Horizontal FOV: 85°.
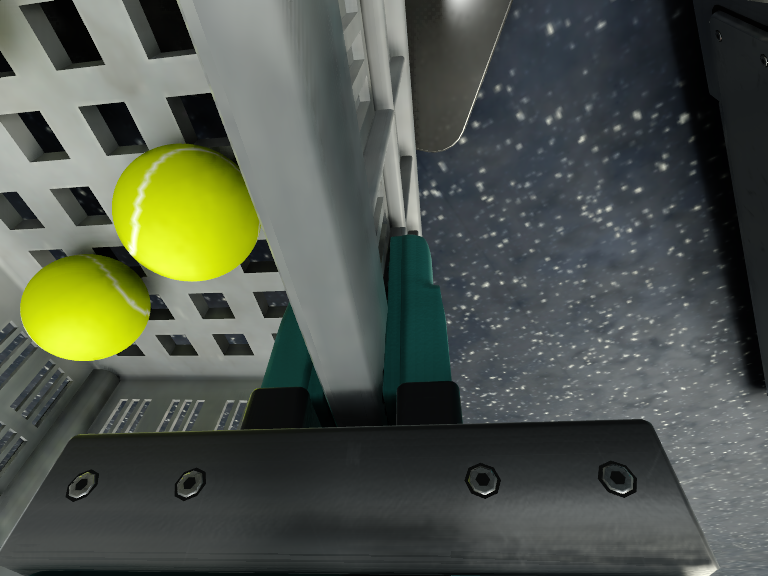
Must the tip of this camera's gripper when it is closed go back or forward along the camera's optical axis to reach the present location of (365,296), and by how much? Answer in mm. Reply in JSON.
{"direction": "back", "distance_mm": 61}

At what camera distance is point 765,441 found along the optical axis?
0.577 meters

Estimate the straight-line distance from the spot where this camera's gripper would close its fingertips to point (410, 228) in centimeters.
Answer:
10.1

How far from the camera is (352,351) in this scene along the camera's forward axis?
0.225 feet

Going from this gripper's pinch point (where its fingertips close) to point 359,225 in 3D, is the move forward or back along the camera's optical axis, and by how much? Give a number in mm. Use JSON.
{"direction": "back", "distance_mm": 64}

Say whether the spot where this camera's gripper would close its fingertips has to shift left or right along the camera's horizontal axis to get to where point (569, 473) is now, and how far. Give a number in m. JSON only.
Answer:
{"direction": "right", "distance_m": 0.027}

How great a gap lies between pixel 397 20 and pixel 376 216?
8.5 cm

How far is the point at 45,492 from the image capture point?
65mm

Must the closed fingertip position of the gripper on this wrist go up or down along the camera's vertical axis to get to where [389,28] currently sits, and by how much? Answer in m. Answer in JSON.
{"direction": "up", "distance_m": 0.101}

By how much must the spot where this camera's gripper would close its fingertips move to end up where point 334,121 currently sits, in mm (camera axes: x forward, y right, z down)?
(-78, -5, -21)

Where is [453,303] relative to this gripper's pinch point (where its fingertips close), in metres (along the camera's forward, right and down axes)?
(0.288, 0.071, 0.016)

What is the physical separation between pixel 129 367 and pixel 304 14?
0.397m

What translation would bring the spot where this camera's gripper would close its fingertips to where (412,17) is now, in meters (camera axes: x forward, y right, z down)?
(0.098, 0.017, -0.147)

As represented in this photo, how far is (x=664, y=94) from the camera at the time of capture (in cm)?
27.2

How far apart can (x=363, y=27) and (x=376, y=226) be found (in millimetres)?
54

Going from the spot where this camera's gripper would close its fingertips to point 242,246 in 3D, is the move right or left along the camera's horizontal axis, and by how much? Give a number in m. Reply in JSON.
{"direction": "left", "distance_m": 0.065}

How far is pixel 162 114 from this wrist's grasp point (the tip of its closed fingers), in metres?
0.158

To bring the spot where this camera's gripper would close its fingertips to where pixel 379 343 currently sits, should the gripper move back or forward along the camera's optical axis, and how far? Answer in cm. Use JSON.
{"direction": "back", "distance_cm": 4.8}

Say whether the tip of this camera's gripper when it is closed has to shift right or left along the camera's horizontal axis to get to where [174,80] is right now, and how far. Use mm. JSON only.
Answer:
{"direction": "left", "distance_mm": 96}

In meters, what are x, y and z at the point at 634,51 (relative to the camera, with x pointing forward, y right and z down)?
(0.256, 0.152, -0.144)
